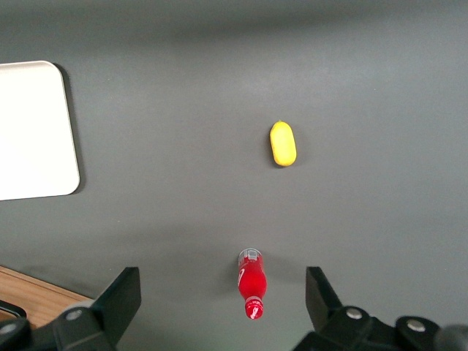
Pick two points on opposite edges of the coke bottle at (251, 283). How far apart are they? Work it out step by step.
True span ≈ 5.1 cm
Edges: (238, 283), (266, 283)
Span in the image = 266 - 238 = 28 px
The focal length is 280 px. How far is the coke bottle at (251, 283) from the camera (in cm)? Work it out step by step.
Depth = focal length · true span / span in the image = 280 · 5.1 / 28 = 51.0 cm
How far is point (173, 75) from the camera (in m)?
0.558
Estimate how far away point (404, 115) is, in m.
0.579
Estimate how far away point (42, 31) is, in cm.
54.1
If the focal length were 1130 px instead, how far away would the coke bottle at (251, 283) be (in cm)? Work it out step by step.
Depth = focal length · true span / span in the image = 1130 · 5.1 / 28 = 205.8 cm
